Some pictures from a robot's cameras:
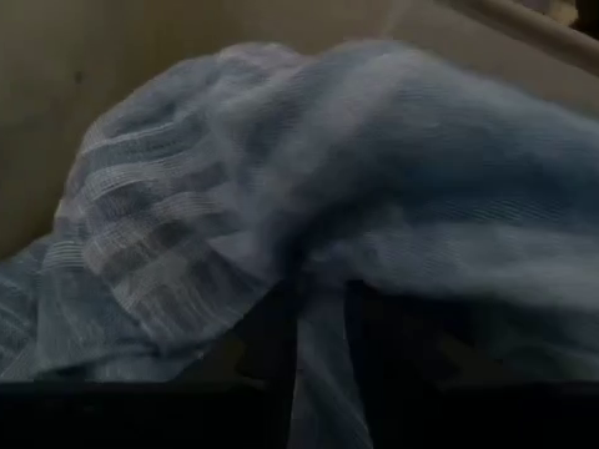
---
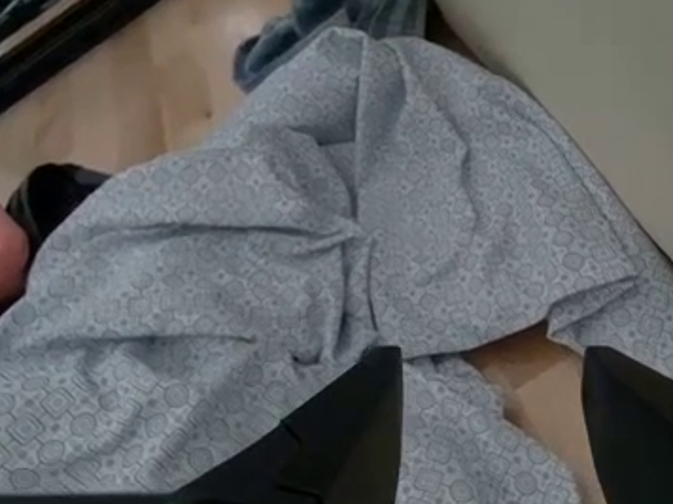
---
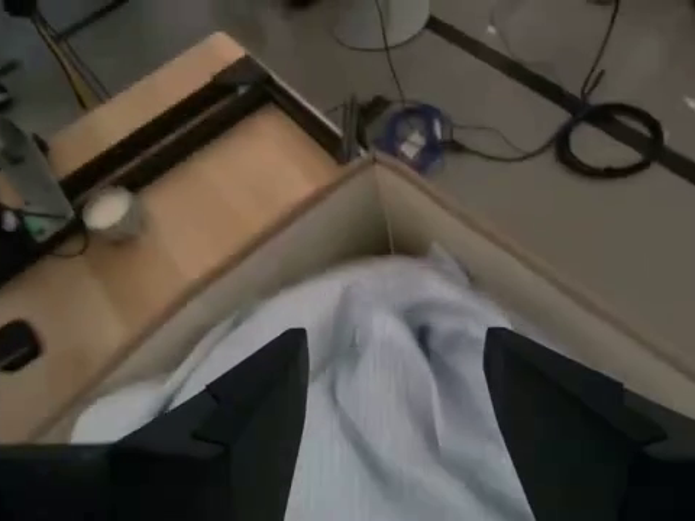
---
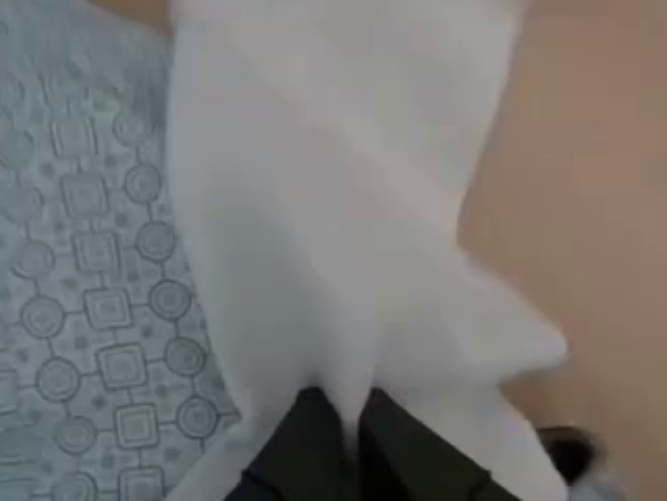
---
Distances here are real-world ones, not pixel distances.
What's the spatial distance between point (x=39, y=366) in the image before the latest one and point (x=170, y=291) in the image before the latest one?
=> roughly 15.0 cm
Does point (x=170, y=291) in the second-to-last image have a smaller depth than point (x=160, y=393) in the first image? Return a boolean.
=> false
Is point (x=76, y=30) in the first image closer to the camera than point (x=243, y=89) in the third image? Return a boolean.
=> true
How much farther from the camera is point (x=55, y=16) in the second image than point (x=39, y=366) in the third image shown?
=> 21.5 cm
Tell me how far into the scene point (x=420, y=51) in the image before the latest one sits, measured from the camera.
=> roughly 146.5 cm
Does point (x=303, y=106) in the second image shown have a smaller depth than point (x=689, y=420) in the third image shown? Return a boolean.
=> false
